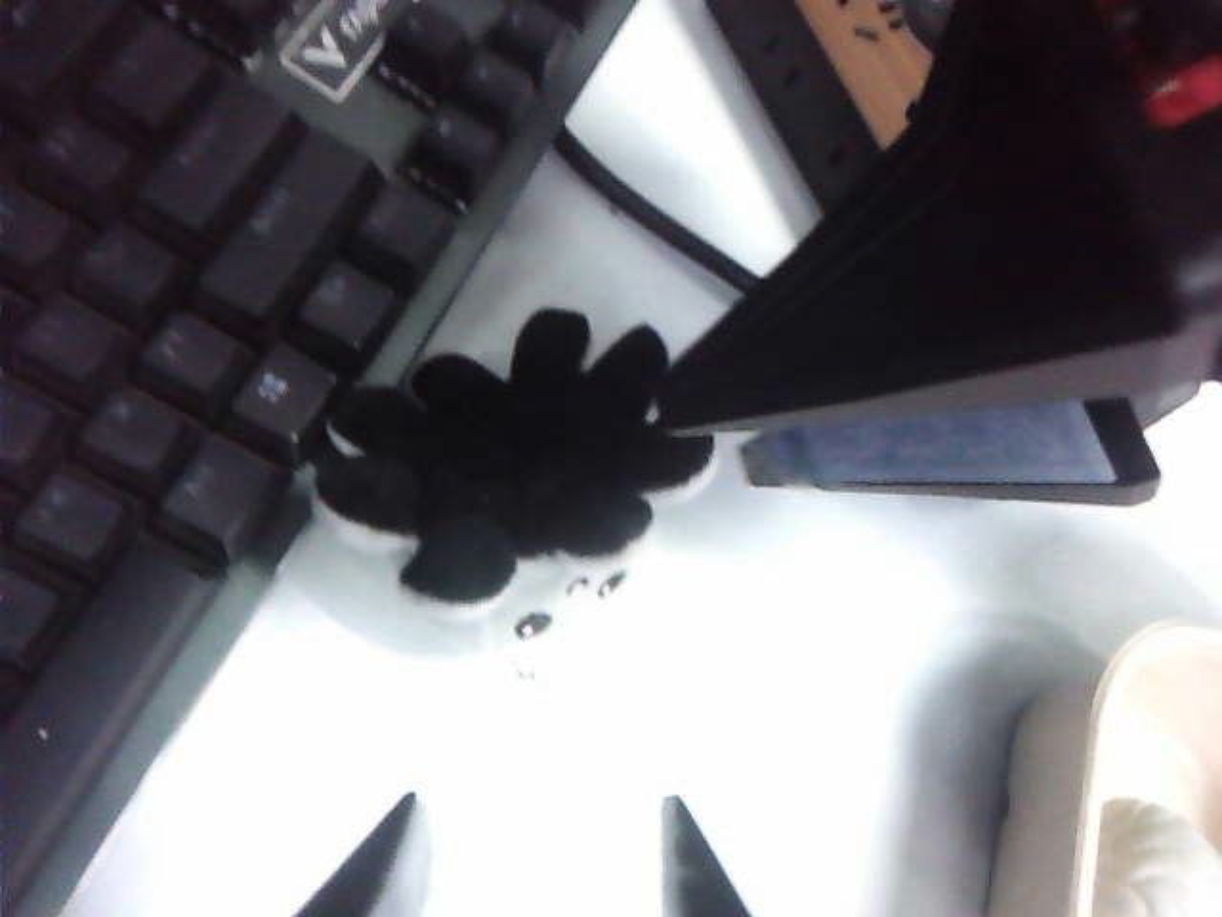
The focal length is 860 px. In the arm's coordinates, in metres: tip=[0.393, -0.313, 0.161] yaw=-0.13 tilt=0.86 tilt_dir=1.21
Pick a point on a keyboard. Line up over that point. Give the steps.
Keyboard: pixel (256, 191)
Going straight down, the gripper lands at: (453, 776)
Error right in the picture: about -0.055 m
Error up in the picture: about 0.117 m
Picture right, in the arm's axes = (cos(yaw), sin(yaw)) = (cos(-0.13), sin(-0.13)) = (0.992, -0.130)
Picture up, in the arm's axes = (-sin(yaw), cos(yaw)) = (0.130, 0.992)
Move = error right * picture right + error up * picture up = -0.055 * (0.992, -0.130) + 0.117 * (0.130, 0.992) = (-0.039, 0.123) m
Target = tip + move = (0.393, -0.313) + (-0.039, 0.123) = (0.354, -0.190) m
Length of the move = sqrt((-0.039)^2 + 0.123^2) = 0.129 m
Lined up to begin with (within 0.02 m)? 0.129 >= 0.02, so no
